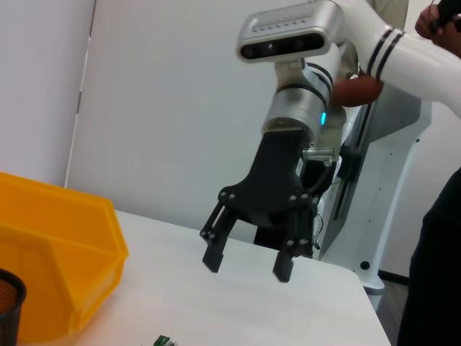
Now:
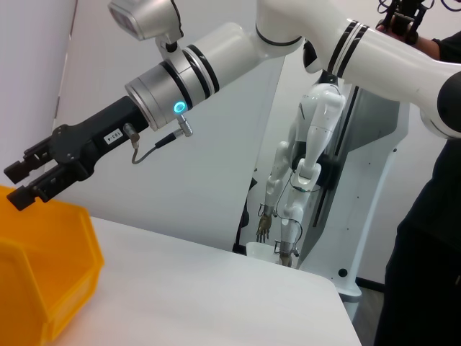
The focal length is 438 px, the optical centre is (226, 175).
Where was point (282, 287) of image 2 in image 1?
[304, 278]
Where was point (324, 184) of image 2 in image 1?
[345, 176]
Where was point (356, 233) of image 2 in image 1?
[378, 225]
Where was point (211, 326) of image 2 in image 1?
[235, 316]
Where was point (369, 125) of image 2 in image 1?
[390, 116]
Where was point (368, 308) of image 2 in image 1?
[391, 301]
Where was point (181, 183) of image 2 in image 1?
[202, 176]
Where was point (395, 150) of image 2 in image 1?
[417, 140]
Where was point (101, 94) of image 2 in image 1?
[121, 89]
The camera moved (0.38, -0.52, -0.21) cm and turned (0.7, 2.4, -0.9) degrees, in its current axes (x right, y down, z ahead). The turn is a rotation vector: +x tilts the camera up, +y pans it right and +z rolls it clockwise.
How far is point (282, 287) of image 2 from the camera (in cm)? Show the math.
Match in image 1: (304, 278)
Lens distortion: small
With the camera's turn undone = (304, 278) rotated by (-0.7, -2.4, 0.9) degrees = (284, 284)
Disparity in y = 284 − 287 = -3 px, too small to triangulate
Depth ≈ 73.9 cm
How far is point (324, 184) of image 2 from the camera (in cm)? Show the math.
Match in image 1: (345, 176)
Lens distortion: small
With the camera's turn undone = (345, 176) rotated by (-0.7, -2.4, 0.9) degrees = (325, 183)
Disparity in x = 325 − 324 = 1 px, too small to triangulate
Depth ≈ 211.7 cm
